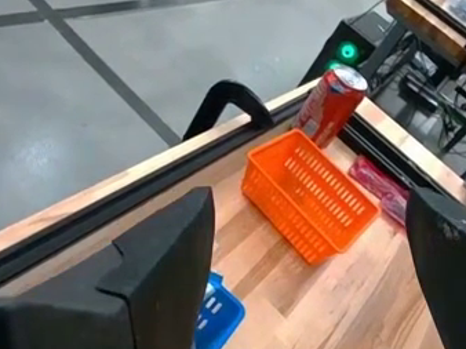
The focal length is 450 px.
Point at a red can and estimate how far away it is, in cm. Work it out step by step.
Location: (334, 100)
Edges: (311, 90), (349, 116)
Span in pixels = √((349 − 311)² + (116 − 90)²) = 46 px
True span ≈ 6.4 cm
Distance from the camera = focal length × true span / span in pixels = 450 × 6.4 / 46 = 62.6 cm
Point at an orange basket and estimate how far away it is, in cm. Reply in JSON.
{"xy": [331, 200], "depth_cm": 58.0}
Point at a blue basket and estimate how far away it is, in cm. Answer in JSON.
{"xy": [221, 316], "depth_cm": 37.0}
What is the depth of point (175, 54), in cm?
225.6
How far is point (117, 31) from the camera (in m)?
2.160
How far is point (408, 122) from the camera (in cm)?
269.5
